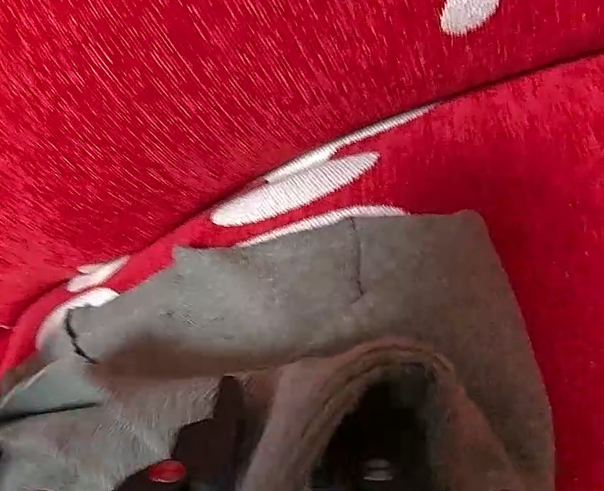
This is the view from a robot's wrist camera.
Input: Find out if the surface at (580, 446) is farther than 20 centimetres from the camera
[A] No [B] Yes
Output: [A]
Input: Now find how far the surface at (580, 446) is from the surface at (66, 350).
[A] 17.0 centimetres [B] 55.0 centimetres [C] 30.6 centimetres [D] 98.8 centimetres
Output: [C]
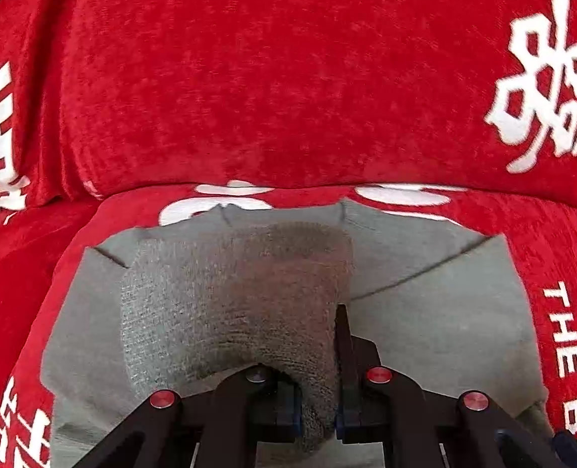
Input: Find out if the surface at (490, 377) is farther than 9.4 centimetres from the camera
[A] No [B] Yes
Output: [B]
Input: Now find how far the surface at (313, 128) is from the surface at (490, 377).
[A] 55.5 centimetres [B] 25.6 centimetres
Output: [B]
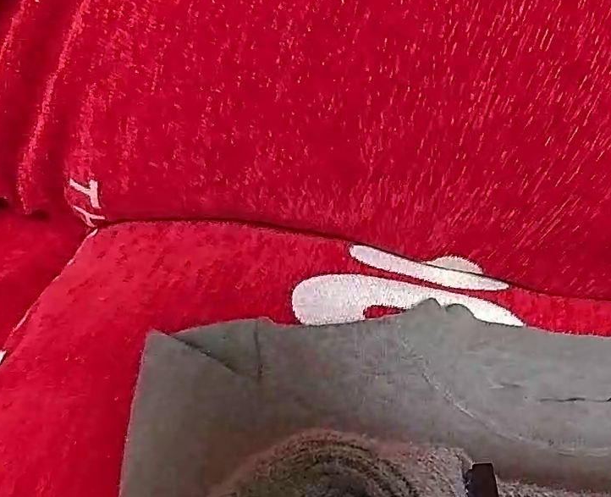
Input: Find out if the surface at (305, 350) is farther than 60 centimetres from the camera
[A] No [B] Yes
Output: [A]
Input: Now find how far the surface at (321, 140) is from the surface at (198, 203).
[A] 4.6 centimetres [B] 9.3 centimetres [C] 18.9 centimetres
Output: [B]
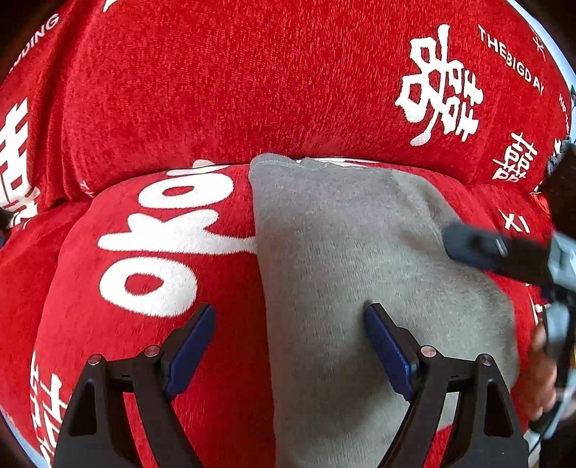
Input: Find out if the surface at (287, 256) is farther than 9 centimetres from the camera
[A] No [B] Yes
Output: [B]
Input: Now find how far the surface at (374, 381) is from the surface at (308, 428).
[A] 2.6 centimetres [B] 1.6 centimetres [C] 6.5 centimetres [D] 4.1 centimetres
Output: [D]
